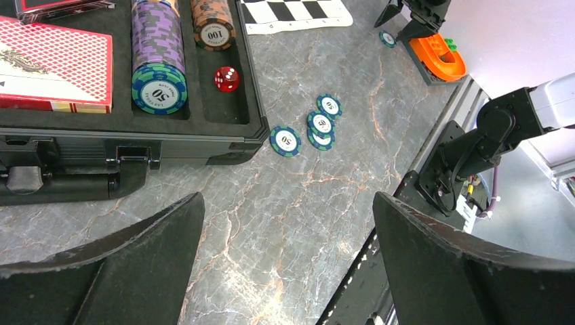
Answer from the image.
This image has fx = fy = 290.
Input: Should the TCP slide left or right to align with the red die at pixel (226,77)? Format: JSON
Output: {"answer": "left"}
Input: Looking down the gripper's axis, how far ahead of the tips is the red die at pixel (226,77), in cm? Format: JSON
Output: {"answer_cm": 15.5}
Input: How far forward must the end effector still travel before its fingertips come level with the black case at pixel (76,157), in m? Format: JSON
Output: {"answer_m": 0.054}
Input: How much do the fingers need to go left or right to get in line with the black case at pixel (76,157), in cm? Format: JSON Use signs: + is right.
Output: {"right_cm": -15.0}
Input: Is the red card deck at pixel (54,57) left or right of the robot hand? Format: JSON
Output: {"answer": "left"}
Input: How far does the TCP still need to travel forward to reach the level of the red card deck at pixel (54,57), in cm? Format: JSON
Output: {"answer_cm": 9.7}
